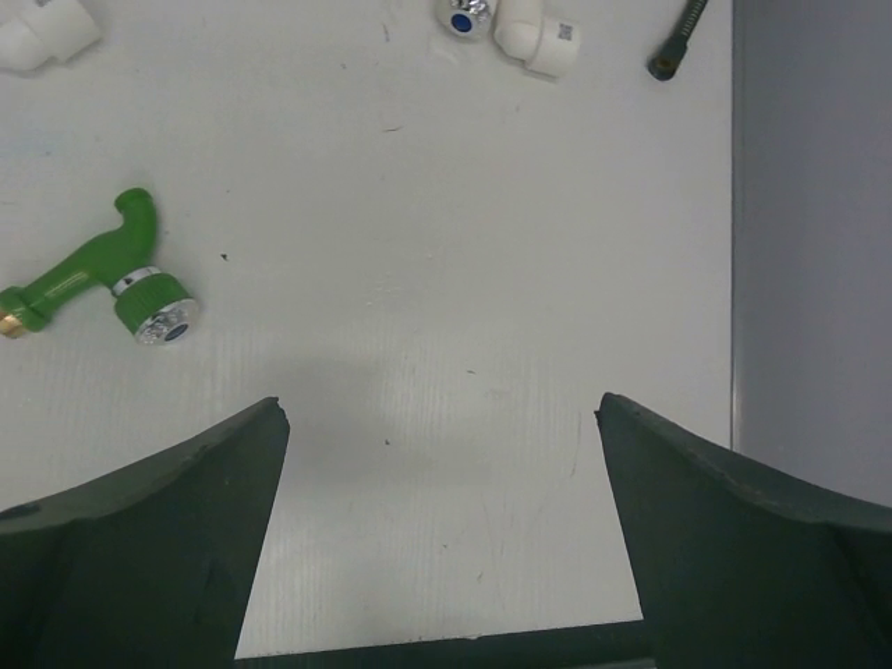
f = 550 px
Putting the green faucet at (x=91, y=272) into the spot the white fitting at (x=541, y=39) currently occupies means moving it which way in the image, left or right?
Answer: Right.
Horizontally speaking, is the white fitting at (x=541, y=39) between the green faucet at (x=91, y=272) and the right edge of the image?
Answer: Yes.
